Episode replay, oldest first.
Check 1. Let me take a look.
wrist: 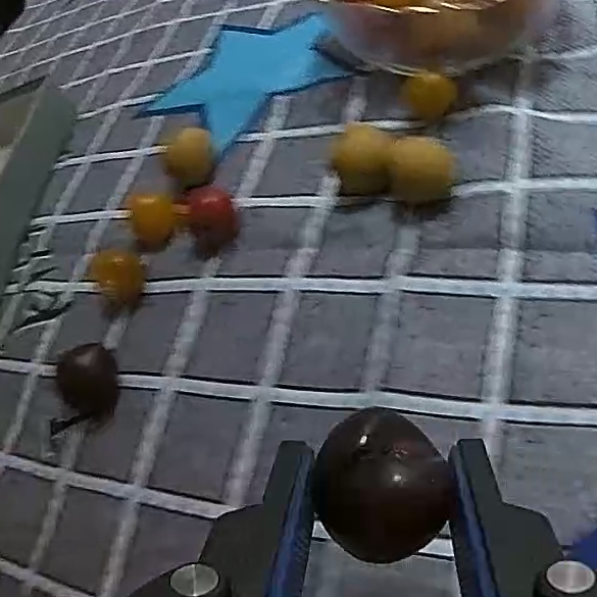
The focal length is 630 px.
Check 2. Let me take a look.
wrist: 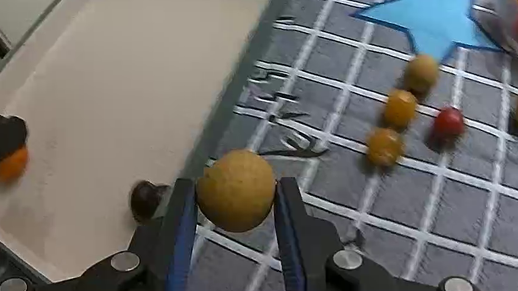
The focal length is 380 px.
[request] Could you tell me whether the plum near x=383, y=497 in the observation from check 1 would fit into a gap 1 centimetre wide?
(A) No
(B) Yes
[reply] A
